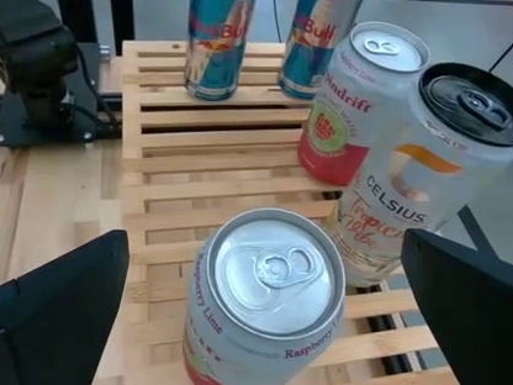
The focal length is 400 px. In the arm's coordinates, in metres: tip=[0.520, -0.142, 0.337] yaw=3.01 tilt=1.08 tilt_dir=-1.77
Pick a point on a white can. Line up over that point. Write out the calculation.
White can: at (266, 289)
Going straight down, the gripper lands at: (242, 312)
Offset right in the picture ~ 0.009 m
Offset up in the picture ~ 0.008 m
Picture right, in the arm's axes = (cos(yaw), sin(yaw)) = (cos(3.01), sin(3.01)) = (-0.991, 0.131)
Picture up, in the arm's axes = (-sin(yaw), cos(yaw)) = (-0.131, -0.991)
Move = offset right * picture right + offset up * picture up = 0.009 * (-0.991, 0.131) + 0.008 * (-0.131, -0.991) = (-0.010, -0.007) m
Goal = tip + move = (0.520, -0.142) + (-0.010, -0.007) = (0.510, -0.149) m
Distance to move = sqrt((-0.010)**2 + (-0.007)**2) = 0.012 m
Lined up already (within 0.02 m)? 0.012 < 0.02, so yes
